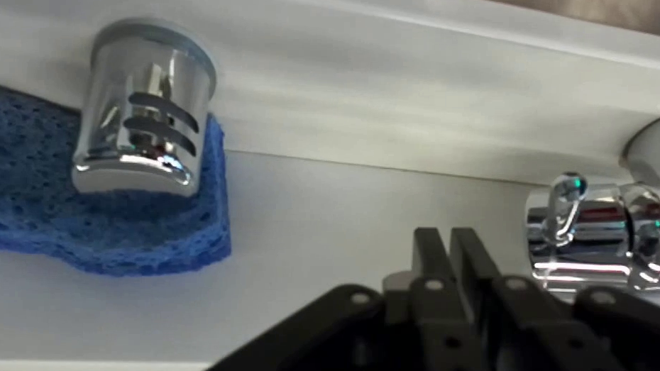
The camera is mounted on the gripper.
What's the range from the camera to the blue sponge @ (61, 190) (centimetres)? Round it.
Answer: 19 cm
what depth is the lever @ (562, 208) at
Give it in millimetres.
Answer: 204 mm
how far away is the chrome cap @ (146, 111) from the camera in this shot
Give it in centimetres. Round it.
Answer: 17 cm
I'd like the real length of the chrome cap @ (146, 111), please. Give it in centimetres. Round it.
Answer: 6 cm
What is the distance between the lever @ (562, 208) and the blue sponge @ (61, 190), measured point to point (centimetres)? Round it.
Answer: 19 cm
